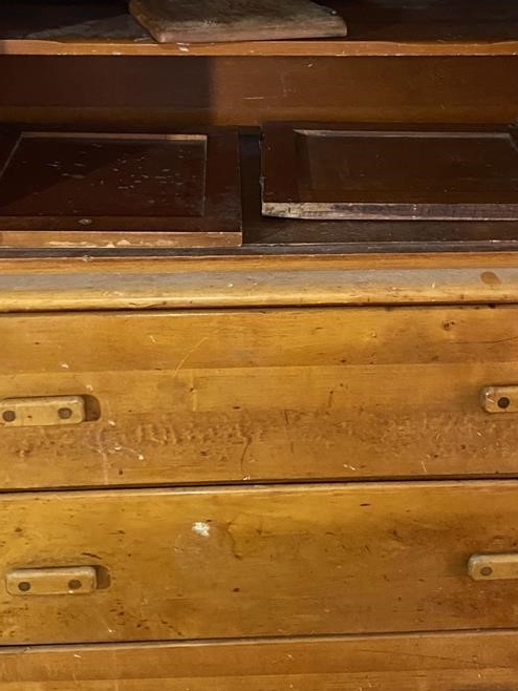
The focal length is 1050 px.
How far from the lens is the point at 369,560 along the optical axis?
150 centimetres

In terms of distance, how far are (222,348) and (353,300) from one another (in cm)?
18

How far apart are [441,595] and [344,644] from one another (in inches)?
6.3

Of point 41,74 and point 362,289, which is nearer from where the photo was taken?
point 362,289

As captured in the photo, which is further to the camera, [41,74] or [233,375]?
[41,74]

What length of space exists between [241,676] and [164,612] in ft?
0.53

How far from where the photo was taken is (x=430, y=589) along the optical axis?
5.00 ft

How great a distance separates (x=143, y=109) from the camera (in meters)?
1.71

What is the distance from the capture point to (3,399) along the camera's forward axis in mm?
1357

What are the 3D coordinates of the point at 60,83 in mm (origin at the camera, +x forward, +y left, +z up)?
(1687, 322, 424)

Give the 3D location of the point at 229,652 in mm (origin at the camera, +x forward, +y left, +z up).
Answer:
(1557, 43, -443)

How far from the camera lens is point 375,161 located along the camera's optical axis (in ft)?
5.18

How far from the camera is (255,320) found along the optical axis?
1329 mm

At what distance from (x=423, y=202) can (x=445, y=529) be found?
0.46 meters

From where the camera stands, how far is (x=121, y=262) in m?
1.35

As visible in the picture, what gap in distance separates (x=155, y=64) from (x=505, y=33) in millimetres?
578

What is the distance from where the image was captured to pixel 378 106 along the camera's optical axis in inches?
67.7

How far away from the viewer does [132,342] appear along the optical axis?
4.38 ft

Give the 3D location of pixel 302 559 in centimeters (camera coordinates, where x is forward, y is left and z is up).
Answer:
(149, -6, -30)

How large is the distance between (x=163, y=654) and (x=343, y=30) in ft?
2.98
